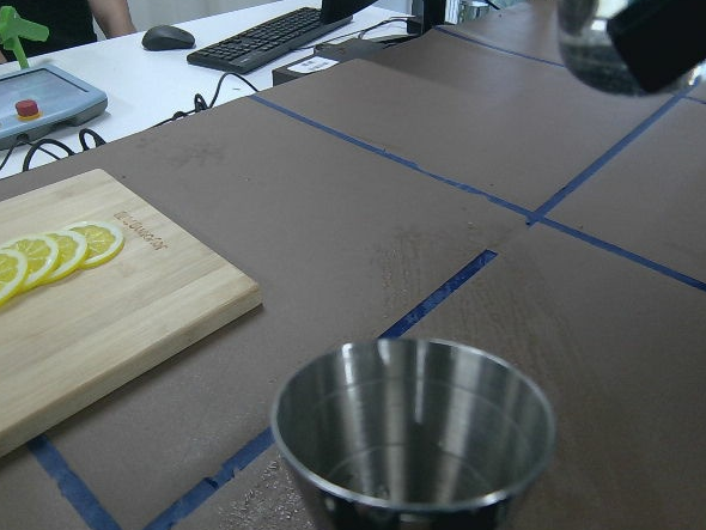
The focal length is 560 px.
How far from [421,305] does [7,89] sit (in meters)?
0.856

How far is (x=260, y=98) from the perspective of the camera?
2.268 feet

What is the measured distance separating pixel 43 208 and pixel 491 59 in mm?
648

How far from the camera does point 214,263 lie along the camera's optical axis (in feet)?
1.320

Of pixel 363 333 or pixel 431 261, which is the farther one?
pixel 431 261

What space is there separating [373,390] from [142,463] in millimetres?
221

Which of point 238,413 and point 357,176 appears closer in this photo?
point 238,413

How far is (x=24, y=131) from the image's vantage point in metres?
0.793

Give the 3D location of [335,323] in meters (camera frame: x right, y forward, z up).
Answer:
(-0.012, 0.378, -0.040)

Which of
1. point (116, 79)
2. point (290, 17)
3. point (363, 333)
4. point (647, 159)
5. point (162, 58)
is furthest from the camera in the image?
point (290, 17)

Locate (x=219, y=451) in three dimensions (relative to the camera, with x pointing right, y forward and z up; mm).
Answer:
(-72, 300, -100)

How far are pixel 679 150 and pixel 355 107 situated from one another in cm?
36.3

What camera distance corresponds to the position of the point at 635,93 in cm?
12.7

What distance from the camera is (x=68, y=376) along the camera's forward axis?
1.045 feet

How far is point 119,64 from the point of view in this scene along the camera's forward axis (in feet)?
3.576

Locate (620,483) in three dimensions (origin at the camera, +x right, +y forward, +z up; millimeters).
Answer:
(138, 287, -113)

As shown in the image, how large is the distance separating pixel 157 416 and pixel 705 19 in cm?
30.6

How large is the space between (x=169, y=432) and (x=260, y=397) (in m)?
0.053

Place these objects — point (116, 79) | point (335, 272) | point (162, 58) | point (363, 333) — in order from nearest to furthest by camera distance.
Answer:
1. point (363, 333)
2. point (335, 272)
3. point (116, 79)
4. point (162, 58)

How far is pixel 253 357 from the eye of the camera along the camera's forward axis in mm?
354

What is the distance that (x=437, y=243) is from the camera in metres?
0.455

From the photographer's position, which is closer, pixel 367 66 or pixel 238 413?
pixel 238 413

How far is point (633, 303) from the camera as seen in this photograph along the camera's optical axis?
0.399 metres
